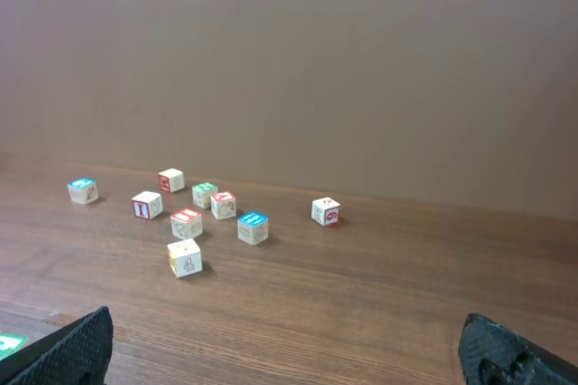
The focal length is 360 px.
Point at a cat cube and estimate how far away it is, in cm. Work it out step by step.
Position in the image: (148, 200)
Endpoints: (133, 205), (161, 205)
Apparent span = 161 − 133 = 28 px
Actual span ≈ 3.9 cm
Distance from the camera = focal length × actual span ÷ apparent span = 360 × 3.9 ÷ 28 = 50.1 cm
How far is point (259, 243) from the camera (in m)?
0.480
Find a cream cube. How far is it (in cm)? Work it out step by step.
Position in the image: (326, 206)
Endpoints: (311, 211), (339, 211)
Apparent span = 339 − 311 = 28 px
Actual span ≈ 4.1 cm
Distance from the camera = focal length × actual span ÷ apparent span = 360 × 4.1 ÷ 28 = 52.7 cm
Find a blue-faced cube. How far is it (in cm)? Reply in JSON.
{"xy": [81, 188], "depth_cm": 56.2}
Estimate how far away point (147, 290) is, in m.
0.389
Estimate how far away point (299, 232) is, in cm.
50.7
